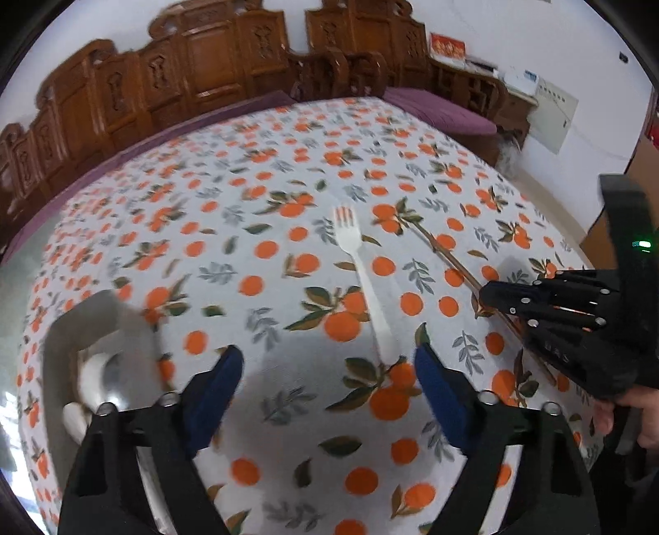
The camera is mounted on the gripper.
the camera and pixel 386,449 less than 6 centimeters apart? Yes or no? -> No
the camera and pixel 215,137 less than 20 centimeters apart? Yes or no? -> No
the camera and pixel 130,357 less than 30 centimeters apart? Yes or no? -> Yes
the camera and pixel 183,307 less than 26 centimeters apart? Yes or no? -> Yes
the camera and pixel 297,217 less than 20 centimeters apart? Yes or no? -> No
